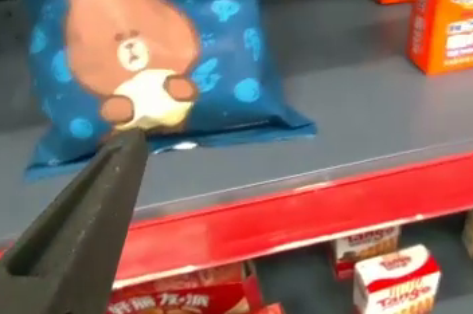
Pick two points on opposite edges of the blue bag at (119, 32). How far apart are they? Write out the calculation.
Physical size ≈ 14.1 cm
Edges: (29, 45), (259, 12)
Size in pixels = √((259 - 29)² + (45 - 12)²) = 232 px
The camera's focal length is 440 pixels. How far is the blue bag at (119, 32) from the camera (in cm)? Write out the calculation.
Depth = focal length · physical size / size in pixels = 440 · 14.1 / 232 = 26.7 cm
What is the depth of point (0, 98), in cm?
37.4
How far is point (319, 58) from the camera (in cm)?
37.8
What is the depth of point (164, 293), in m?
0.552
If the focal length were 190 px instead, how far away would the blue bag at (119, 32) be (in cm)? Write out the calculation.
Depth = focal length · physical size / size in pixels = 190 · 14.1 / 232 = 11.5 cm
